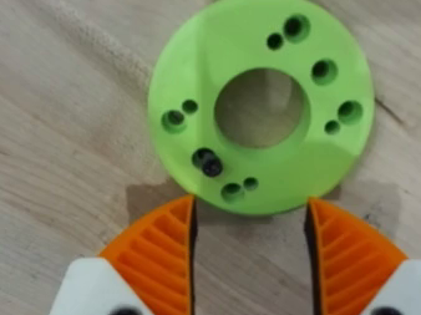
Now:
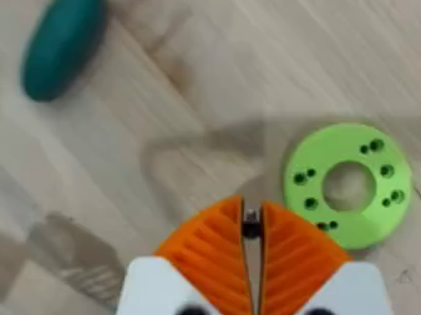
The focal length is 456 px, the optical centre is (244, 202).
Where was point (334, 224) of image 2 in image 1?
[251, 182]
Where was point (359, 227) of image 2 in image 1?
[292, 177]
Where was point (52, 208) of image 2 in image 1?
out of view
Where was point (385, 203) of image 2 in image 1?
[330, 128]
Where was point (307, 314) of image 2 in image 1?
on the gripper
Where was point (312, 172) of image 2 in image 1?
[191, 105]
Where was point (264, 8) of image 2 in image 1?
out of view
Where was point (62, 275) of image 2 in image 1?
out of view
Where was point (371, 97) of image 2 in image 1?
out of view
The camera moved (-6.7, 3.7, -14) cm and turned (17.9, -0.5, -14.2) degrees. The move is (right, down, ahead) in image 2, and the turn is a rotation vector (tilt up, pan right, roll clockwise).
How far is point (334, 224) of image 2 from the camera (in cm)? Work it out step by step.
Same point in image 1: (251, 182)
Lens distortion: small
With the camera's turn undone = (251, 182) rotated by (-17.9, 0.5, 14.2) degrees = (242, 329)
Parallax in y = 329 - 224 = 105 px
Pixels from centre = 329 - 202 = 127 px
Depth = (focal length * move down - pixels from centre * move ahead) / parallax = (456 * 3.7 - 127 * (-14)) / 105 = (1687.2 - (-1778)) / 105 = 3465.2 / 105 = 33.0 cm
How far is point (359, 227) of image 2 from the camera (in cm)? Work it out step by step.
Same point in image 1: (292, 177)
Lens distortion: small
With the camera's turn undone = (292, 177) rotated by (-17.9, 0.5, 14.2) degrees = (285, 335)
Parallax in y = 335 - 227 = 108 px
Pixels from centre = 335 - 202 = 133 px
Depth = (focal length * move down - pixels from centre * move ahead) / parallax = (456 * 3.7 - 133 * (-14)) / 108 = (1687.2 - (-1862)) / 108 = 3549.2 / 108 = 32.9 cm
